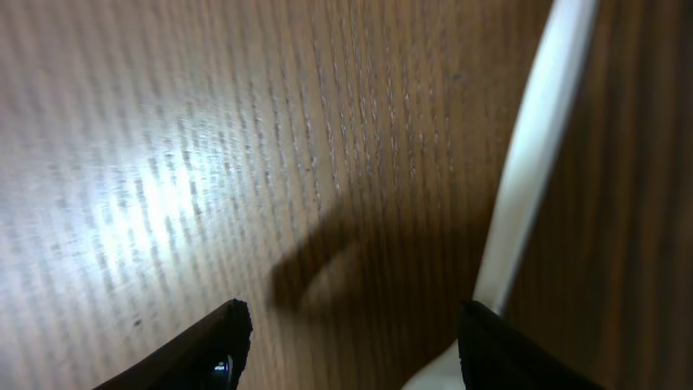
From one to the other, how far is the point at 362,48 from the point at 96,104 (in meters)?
0.074

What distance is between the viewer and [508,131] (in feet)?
0.308

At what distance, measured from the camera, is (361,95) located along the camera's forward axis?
9.4 cm

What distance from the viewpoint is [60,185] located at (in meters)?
0.100

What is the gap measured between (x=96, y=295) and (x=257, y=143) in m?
0.070

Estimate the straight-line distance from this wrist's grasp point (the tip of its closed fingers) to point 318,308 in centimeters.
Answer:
1.4

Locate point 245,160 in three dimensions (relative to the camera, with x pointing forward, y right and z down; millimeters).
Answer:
(97, -29, -10)

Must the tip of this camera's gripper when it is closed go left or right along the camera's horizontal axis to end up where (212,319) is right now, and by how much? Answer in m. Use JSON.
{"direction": "left", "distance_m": 0.030}

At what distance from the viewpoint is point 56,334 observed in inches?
4.37

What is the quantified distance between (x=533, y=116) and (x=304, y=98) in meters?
0.060

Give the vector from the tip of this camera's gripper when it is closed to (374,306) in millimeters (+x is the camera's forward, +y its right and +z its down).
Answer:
(11, 9, 0)

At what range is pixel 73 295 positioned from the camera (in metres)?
0.108

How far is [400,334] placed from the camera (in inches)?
4.24

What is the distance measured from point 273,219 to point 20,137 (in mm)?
74

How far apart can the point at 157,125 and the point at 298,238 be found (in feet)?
0.163

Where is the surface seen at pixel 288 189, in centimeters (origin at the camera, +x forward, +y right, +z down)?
(9.9, -1.7, -0.2)

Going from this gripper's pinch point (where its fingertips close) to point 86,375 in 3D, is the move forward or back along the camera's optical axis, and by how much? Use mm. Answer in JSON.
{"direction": "forward", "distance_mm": 19}

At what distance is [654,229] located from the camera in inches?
3.89

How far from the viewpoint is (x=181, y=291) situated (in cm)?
10.7

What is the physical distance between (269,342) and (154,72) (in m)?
0.085

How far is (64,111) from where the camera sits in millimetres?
96

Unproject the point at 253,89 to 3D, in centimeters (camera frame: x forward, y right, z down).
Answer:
(9.3, -2.5, -2.8)
